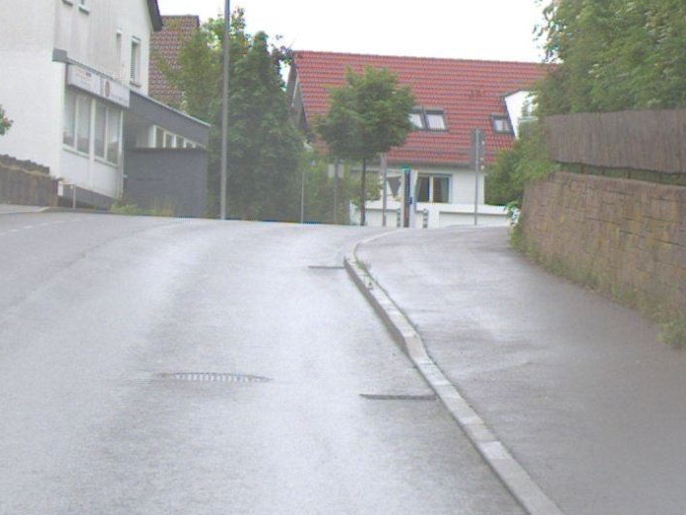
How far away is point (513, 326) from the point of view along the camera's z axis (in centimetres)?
2733

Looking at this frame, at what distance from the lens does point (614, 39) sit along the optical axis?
143ft

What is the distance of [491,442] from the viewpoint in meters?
18.0

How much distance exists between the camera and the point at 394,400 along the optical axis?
20.9 m

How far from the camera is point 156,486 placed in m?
15.4

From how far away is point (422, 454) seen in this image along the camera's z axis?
1755 centimetres

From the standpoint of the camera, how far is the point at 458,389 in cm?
2194
